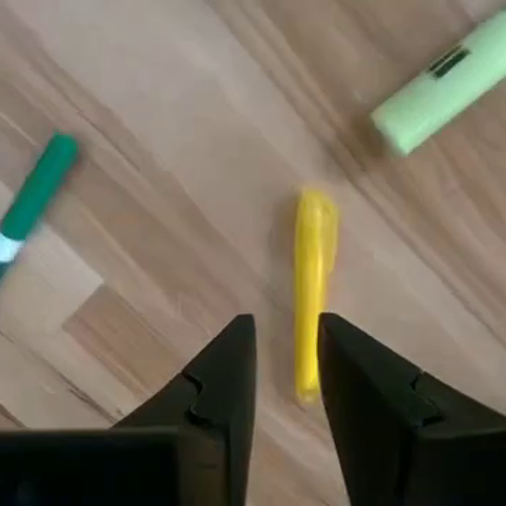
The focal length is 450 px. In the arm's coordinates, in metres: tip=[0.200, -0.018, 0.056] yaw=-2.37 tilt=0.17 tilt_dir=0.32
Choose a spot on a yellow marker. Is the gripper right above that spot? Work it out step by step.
Yellow marker: at (312, 287)
Where the gripper would land: (303, 253)
Error right in the picture ≈ 0.004 m
Error up in the picture ≈ -0.013 m
Picture right, in the arm's axes = (cos(yaw), sin(yaw)) = (cos(-2.37), sin(-2.37)) = (-0.717, -0.697)
Picture up, in the arm's axes = (-sin(yaw), cos(yaw)) = (0.697, -0.717)
Move = error right × picture right + error up × picture up = 0.004 × (-0.717, -0.697) + (-0.013) × (0.697, -0.717) = (-0.012, 0.007) m
Target = tip + move = (0.200, -0.018) + (-0.012, 0.007) = (0.188, -0.011) m
Distance to move = √((-0.012)² + 0.007²) = 0.014 m
Lined up (within 0.02 m)? 0.014 < 0.02, so yes
